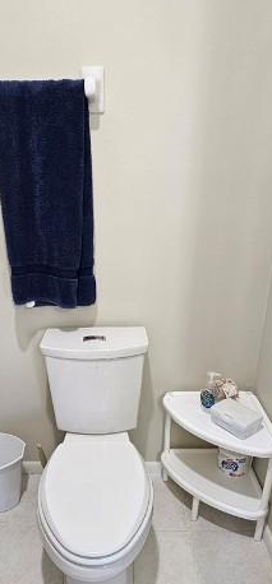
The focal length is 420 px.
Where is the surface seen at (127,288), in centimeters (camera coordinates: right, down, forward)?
(-3, 0, 154)

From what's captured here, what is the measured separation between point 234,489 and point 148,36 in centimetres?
150

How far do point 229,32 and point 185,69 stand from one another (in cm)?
14

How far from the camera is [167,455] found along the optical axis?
5.33 feet

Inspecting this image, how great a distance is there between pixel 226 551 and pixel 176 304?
0.92m

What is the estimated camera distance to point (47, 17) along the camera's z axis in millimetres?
1309

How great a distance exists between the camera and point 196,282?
1.55 meters

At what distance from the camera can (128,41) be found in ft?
4.38

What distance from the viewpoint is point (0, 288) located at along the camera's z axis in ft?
4.99

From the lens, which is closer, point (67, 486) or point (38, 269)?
point (67, 486)

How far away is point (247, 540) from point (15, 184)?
4.85 ft

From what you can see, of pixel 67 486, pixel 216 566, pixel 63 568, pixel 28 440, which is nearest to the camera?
pixel 63 568

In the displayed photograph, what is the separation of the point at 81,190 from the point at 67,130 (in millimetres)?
167

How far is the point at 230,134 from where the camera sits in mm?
1412

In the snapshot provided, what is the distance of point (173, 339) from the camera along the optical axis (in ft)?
5.28

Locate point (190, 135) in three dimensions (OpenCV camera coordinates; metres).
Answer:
(0.16, -0.47, 1.41)

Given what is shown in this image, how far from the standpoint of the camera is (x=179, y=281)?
1545 mm

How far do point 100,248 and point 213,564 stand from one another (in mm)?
1173

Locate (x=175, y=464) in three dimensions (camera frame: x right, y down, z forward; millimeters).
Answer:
(159, 691, 1603)

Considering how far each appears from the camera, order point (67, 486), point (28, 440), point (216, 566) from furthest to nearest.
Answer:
1. point (28, 440)
2. point (216, 566)
3. point (67, 486)

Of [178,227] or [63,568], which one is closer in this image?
[63,568]

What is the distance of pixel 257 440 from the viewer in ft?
4.36

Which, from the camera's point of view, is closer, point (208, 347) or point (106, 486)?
point (106, 486)
